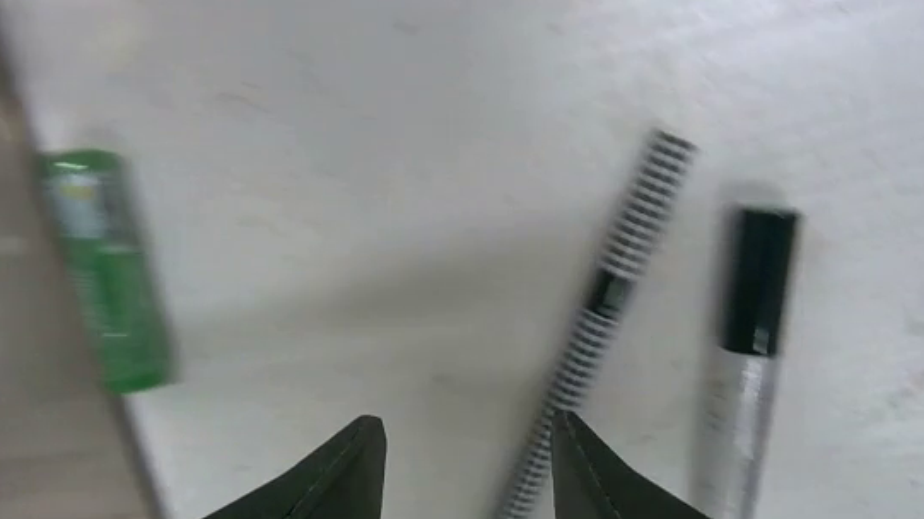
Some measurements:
Question: If a detector's box slid from the tube onto the black cap located at 760,282 by mistake, did it slide right or left? Return JSON.
Answer: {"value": "right"}

Question: If you faced the camera, which of your ears, left or right, would be farther from the black cap located at 760,282? Return JSON.
Answer: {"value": "right"}

Question: If the camera were rotated 180 degrees about its viewing axis, would the tube appear to the right of the gripper? Return JSON.
Answer: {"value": "yes"}

